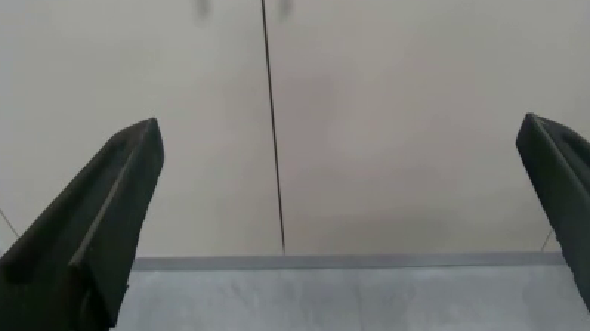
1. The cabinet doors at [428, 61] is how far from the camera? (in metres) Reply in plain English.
I'd say 0.485 metres.
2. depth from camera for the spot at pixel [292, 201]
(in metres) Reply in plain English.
0.626 metres, roughly.
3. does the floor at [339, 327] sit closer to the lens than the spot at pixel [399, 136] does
Nope
